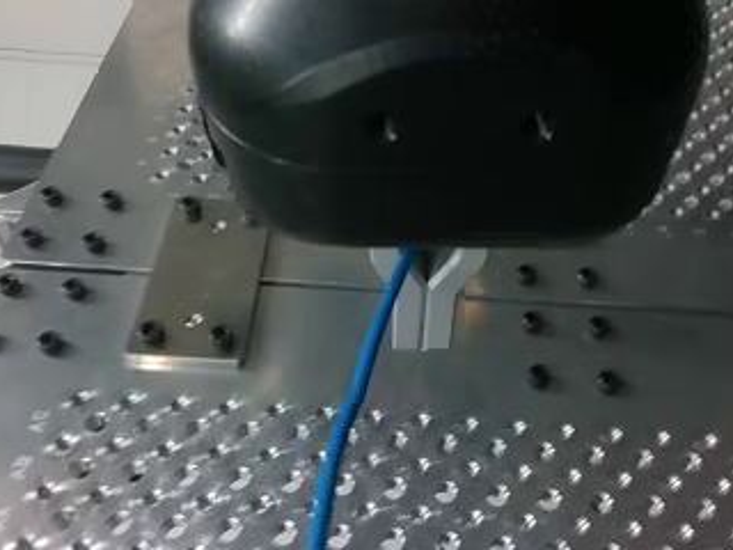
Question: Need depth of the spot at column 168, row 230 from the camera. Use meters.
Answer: about 0.347 meters

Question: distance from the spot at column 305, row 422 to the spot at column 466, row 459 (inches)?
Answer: about 2.6 inches

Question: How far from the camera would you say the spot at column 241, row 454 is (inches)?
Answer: about 10.7 inches

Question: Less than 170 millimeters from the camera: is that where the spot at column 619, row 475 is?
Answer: no

